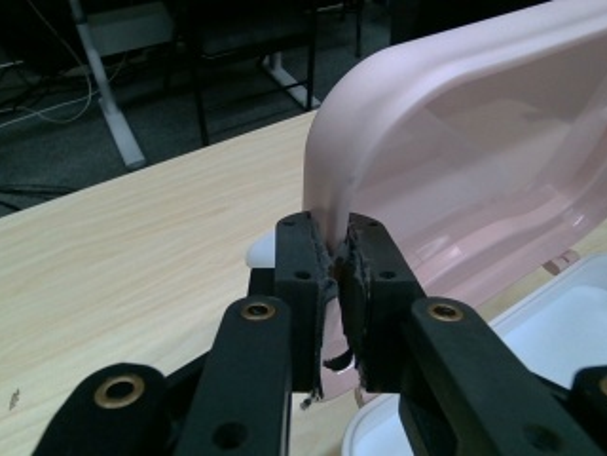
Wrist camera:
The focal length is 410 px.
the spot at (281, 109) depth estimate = 173.6 centimetres
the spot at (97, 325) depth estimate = 35.5 centimetres
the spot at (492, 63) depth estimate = 9.3 centimetres
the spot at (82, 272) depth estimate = 39.3 centimetres
